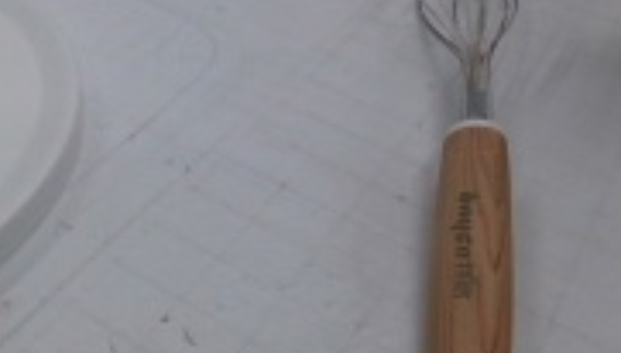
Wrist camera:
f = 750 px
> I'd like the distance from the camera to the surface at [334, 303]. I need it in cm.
Approximately 22.2 cm.
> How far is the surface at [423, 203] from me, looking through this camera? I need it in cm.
Approximately 26.0 cm.
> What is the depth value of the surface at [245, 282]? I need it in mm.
Approximately 223 mm.
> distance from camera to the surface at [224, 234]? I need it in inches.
Approximately 9.3 in.
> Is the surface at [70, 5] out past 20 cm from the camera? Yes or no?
Yes.
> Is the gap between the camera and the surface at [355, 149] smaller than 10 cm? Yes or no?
No.
